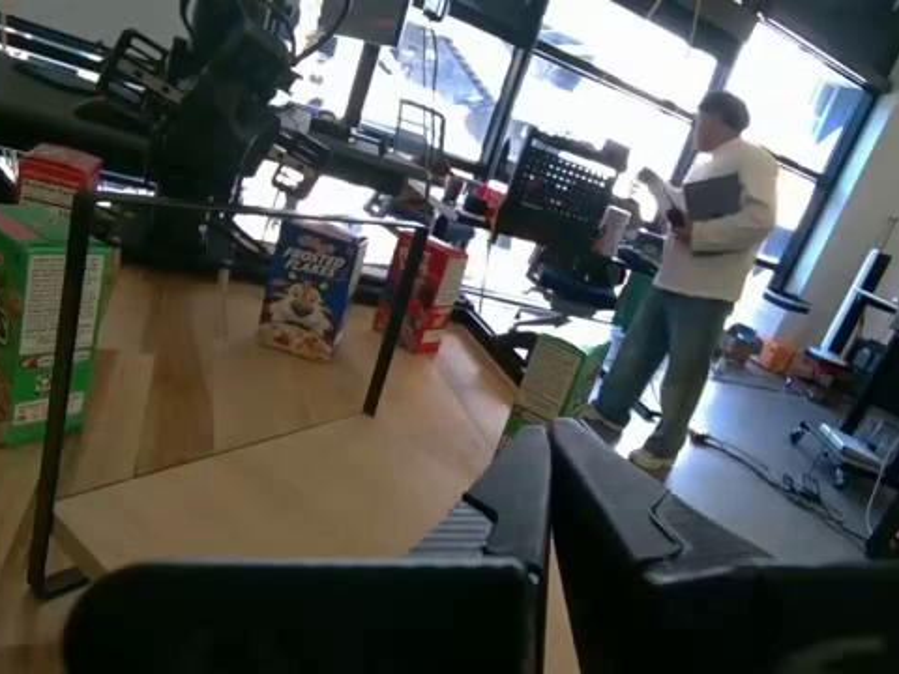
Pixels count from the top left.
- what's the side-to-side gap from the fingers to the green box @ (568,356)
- 4 cm to the right
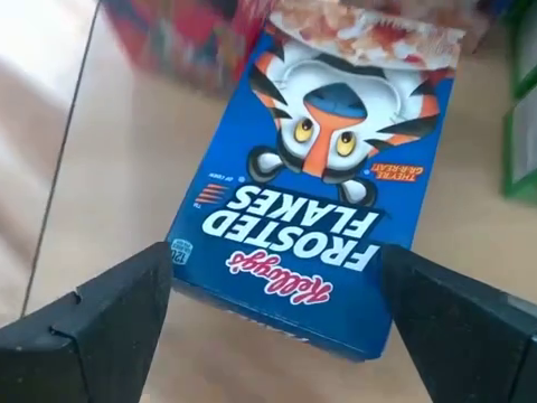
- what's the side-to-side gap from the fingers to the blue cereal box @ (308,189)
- 1 cm to the right
